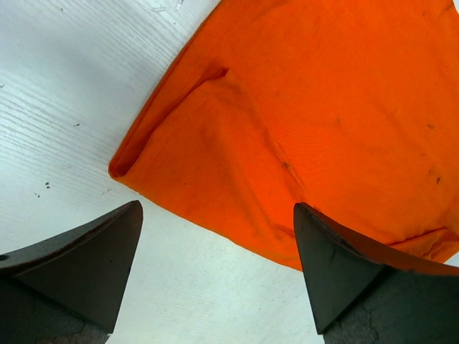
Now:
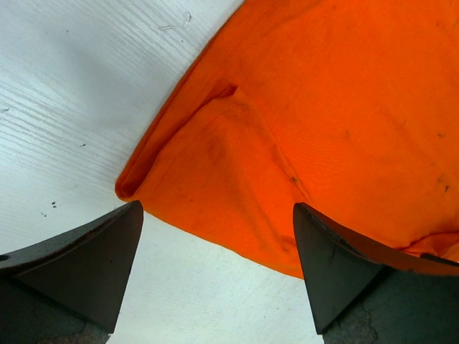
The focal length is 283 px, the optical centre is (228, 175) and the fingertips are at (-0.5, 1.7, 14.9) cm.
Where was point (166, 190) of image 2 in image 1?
[158, 172]
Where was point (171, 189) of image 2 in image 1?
[164, 171]
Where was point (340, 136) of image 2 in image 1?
[331, 123]
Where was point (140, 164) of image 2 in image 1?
[133, 145]
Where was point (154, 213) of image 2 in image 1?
[147, 196]
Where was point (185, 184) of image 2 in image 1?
[179, 167]
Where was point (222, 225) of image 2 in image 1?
[216, 210]
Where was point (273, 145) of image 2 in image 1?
[265, 130]
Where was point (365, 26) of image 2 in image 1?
[353, 14]
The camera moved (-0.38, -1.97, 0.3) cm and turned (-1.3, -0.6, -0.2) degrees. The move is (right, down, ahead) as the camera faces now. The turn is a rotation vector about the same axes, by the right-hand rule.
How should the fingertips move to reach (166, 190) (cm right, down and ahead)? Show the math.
In image 1: (158, 172)
Lens distortion: small
Without the rotation = (158, 172) rotated by (1.3, 0.6, 0.2) degrees = (161, 165)
Shift in y = 165 - 190 = -25 px
Pixels from centre = 165 - 175 = -10 px
Depth = (focal length · move down - pixels from centre · move ahead) / shift = (283 · (-1.97) - (-10) · 0.3) / (-25) = (-557.51 - (-3)) / (-25) = -554.51 / (-25) = 22.2 cm
Right of the camera = (x - centre x) · depth / focal length = (166 - 228) · 22.2 / 283 = -4.9 cm
Down from the camera = (y - centre y) · depth / focal length = (190 - 175) · 22.2 / 283 = 1.2 cm
From the fingertips = (right, down, depth) - fingertips = (-4.9, 1.2, 22.2) - (-0.5, 1.7, 14.9) = (-4.4, -0.5, 7.3) cm
Between the fingers? no
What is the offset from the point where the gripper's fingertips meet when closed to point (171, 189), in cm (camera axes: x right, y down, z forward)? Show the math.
In image 1: (164, 171)
Lens distortion: small
Without the rotation = (164, 171) rotated by (1.3, 0.6, 0.2) degrees = (167, 164)
Shift in y = 164 - 189 = -25 px
Pixels from centre = 164 - 175 = -11 px
Depth = (focal length · move down - pixels from centre · move ahead) / shift = (283 · (-1.97) - (-11) · 0.3) / (-25) = (-557.51 - (-3.3)) / (-25) = -554.21 / (-25) = 22.2 cm
Right of the camera = (x - centre x) · depth / focal length = (171 - 228) · 22.2 / 283 = -4.5 cm
Down from the camera = (y - centre y) · depth / focal length = (189 - 175) · 22.2 / 283 = 1.1 cm
From the fingertips = (right, down, depth) - fingertips = (-4.5, 1.1, 22.2) - (-0.5, 1.7, 14.9) = (-4.0, -0.6, 7.3) cm
Between the fingers? no
